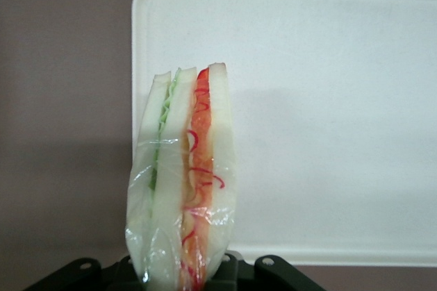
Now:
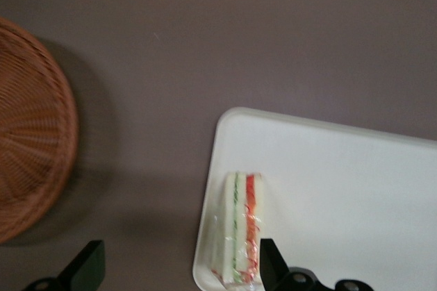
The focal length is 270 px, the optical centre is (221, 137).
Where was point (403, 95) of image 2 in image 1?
out of view
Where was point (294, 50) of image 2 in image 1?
out of view
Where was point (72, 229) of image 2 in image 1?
out of view
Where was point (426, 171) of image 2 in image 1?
out of view
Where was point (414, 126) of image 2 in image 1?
out of view
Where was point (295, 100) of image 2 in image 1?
out of view
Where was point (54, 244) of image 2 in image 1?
out of view
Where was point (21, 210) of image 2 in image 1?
out of view
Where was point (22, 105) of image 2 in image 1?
out of view
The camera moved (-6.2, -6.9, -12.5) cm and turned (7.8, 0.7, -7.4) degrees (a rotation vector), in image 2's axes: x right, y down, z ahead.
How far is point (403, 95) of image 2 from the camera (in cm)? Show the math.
Match in image 1: out of view, so can't triangulate
Depth ~ 39.7 cm
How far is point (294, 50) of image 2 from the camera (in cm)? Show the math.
Match in image 1: out of view, so can't triangulate
Depth ~ 39.4 cm
